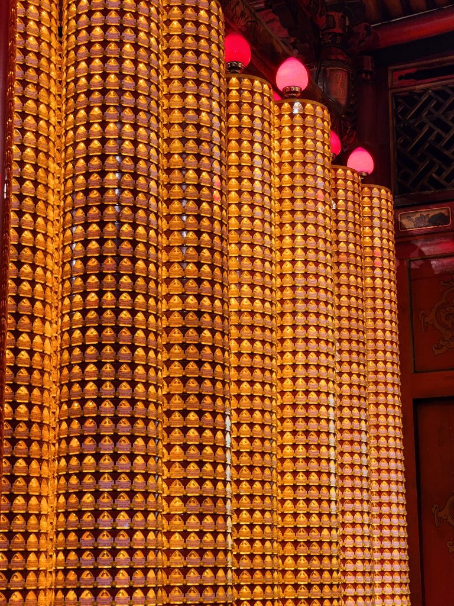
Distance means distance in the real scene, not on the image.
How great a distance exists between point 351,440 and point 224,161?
6.36ft

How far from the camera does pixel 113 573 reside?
330 centimetres

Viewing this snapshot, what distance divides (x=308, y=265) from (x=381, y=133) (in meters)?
2.59

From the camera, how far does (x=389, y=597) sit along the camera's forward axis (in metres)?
5.56

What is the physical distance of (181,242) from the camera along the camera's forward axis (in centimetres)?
395

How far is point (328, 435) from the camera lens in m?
4.74

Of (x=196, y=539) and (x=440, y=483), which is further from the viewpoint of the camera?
(x=440, y=483)

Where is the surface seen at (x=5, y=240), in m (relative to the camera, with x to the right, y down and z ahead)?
(-0.77, -0.22, 3.34)

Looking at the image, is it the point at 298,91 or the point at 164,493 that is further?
the point at 298,91

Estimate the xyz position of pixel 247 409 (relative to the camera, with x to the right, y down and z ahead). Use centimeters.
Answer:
(9, 48, 430)

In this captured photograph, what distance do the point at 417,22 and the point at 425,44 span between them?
17 centimetres

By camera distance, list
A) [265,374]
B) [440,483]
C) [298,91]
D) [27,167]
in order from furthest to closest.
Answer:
1. [440,483]
2. [298,91]
3. [265,374]
4. [27,167]

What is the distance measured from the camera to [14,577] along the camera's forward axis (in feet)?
10.6

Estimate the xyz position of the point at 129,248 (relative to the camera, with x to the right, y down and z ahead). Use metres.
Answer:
(-0.37, -0.20, 3.60)

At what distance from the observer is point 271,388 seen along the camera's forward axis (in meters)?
4.43

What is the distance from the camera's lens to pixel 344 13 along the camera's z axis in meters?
6.93

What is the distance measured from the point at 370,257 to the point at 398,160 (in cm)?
128

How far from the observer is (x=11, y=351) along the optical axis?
3.40m

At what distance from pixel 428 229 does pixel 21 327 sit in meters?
4.07

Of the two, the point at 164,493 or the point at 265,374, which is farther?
the point at 265,374

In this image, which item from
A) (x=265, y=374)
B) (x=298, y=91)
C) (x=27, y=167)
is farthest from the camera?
(x=298, y=91)

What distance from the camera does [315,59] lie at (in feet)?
22.6

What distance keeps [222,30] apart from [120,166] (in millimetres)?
1058
